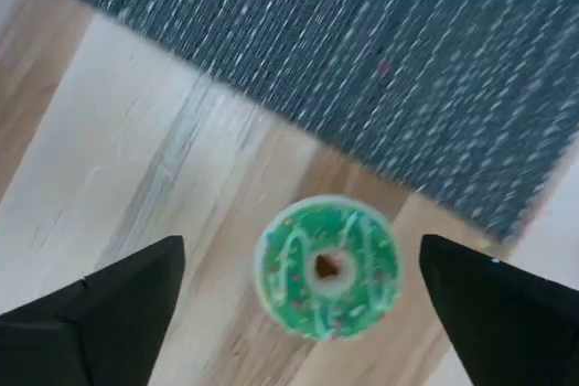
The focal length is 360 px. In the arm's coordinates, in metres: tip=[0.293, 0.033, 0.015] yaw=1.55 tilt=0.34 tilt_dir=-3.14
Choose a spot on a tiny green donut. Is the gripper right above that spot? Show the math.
Tiny green donut: pixel (325, 307)
Going straight down, the gripper lands at: (305, 252)
Error right in the image: about 0.006 m
Error up in the image: about -0.018 m
Image right, in the arm's axes = (cos(yaw), sin(yaw)) = (cos(1.55), sin(1.55)) = (0.021, 1.000)
Image up, in the arm's axes = (-sin(yaw), cos(yaw)) = (-1.000, 0.021)
Move = error right * image right + error up * image up = 0.006 * (0.021, 1.000) + (-0.018) * (-1.000, 0.021) = (0.018, 0.006) m
Goal = tip + move = (0.293, 0.033) + (0.018, 0.006) = (0.311, 0.039) m
Distance to move = sqrt(0.018^2 + 0.006^2) = 0.019 m
Lined up (within 0.02 m)? 0.019 < 0.02, so yes
